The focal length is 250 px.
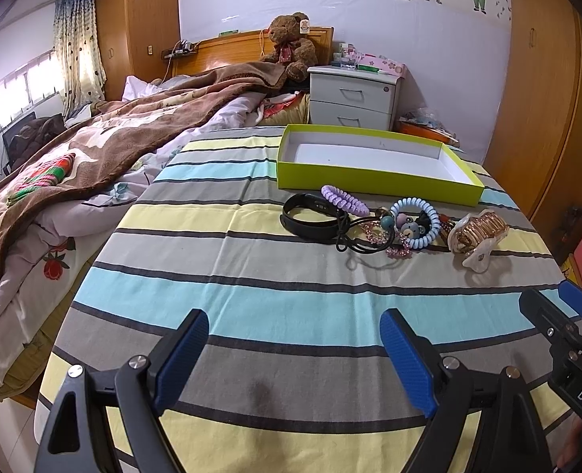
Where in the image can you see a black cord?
(353, 244)

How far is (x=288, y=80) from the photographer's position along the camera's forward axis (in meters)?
1.064

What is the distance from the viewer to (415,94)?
1129 millimetres

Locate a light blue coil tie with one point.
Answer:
(416,226)

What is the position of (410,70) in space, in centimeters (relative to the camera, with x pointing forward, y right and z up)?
(106.5, 69.3, 98.0)

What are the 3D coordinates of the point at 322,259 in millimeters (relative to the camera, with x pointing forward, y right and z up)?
(207, 27, -19)

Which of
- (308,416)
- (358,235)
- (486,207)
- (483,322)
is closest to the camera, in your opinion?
(308,416)

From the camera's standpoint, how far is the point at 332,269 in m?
0.198

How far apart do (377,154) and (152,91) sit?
1732mm

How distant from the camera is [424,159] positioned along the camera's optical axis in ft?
1.208

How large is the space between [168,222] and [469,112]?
159.6 cm

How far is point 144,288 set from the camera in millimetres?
181

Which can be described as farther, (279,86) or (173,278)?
(279,86)

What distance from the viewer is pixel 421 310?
166 millimetres

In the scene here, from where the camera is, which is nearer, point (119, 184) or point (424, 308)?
point (424, 308)

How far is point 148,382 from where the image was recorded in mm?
60

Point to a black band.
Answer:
(311, 220)

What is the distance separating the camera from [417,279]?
0.189 metres

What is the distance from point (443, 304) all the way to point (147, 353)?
23.3 centimetres

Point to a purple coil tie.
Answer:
[344,199]

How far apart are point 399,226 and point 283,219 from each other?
0.116 m

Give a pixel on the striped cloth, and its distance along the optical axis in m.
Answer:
[257, 313], 0.169 m
